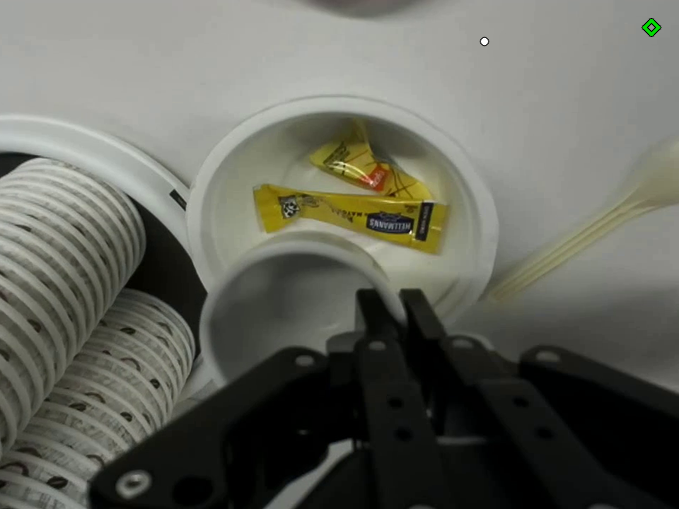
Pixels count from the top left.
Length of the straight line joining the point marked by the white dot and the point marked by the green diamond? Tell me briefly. Around 0.069 meters.
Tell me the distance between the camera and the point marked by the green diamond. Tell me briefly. 0.239 meters from the camera.
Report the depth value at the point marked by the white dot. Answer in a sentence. It's roughly 0.248 meters from the lens.
